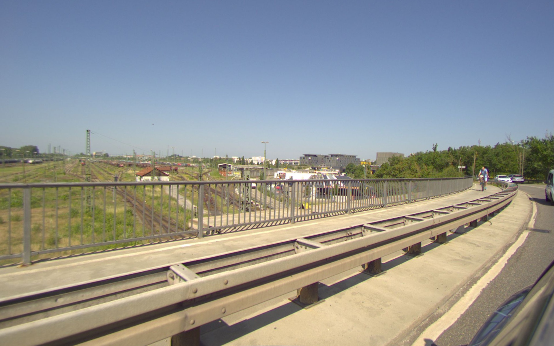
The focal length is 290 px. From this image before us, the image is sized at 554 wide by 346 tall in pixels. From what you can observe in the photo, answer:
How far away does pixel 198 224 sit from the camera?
42464mm

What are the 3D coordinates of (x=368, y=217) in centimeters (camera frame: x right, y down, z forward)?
(257, 124, 775)

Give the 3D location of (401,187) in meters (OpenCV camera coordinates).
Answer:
(4.84, 0.63, 10.83)

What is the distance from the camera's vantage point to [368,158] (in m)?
33.5

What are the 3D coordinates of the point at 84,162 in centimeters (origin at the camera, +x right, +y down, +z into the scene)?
(-3184, -124, 4840)

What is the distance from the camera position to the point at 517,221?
8.54 meters

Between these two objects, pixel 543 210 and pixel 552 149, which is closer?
pixel 543 210

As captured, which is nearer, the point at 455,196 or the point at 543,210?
the point at 543,210

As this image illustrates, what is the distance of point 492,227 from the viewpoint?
7229mm

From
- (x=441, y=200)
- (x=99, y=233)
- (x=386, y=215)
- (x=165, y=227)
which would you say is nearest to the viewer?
(x=386, y=215)

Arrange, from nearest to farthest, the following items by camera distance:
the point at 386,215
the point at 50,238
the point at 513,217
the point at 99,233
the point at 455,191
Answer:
the point at 386,215 < the point at 513,217 < the point at 455,191 < the point at 50,238 < the point at 99,233

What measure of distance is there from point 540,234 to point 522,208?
5.66 meters

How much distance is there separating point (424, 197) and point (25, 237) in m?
43.0

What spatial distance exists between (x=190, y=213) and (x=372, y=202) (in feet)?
137

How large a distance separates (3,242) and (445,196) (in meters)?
43.2

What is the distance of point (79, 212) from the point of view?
48295 mm

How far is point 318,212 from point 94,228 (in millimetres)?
38451

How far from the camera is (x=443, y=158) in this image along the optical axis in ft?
238

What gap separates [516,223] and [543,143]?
54922 mm

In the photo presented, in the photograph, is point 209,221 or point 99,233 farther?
point 209,221

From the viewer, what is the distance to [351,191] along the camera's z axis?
8.25m

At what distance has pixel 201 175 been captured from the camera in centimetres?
4300

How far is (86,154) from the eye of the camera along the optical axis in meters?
49.2
